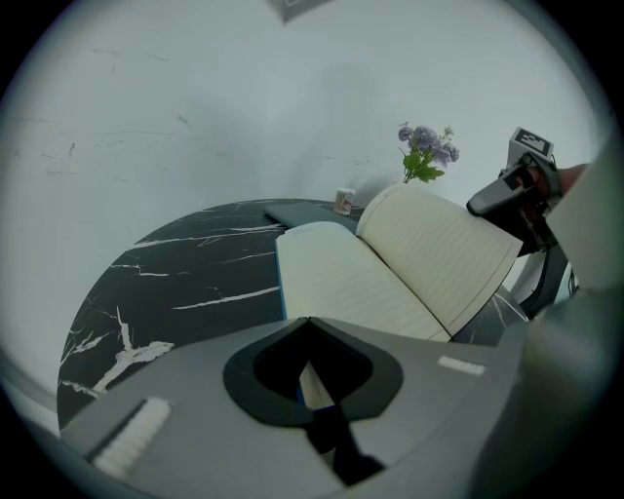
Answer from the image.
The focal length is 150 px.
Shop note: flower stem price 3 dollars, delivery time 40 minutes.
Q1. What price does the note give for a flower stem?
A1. The note gives a price of 3 dollars for a flower stem.

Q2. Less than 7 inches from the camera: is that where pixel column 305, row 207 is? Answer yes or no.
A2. No

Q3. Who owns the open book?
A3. Can't tell from the photo.

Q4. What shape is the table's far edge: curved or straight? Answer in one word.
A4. Curved

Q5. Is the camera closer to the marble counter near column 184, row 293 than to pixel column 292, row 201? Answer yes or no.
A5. Yes

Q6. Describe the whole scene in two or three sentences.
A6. An open book with lined, cream pages rests on a black table with white marble-like veins, in front of a white wall. Purple flowers with green leaves and a small container are behind it. A grey gripper fills the bottom of the view, and another dark gripper is at the right by the edge of a page.

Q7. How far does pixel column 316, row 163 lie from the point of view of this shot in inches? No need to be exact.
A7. 22 inches

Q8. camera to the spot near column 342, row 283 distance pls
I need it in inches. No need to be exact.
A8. 6 inches

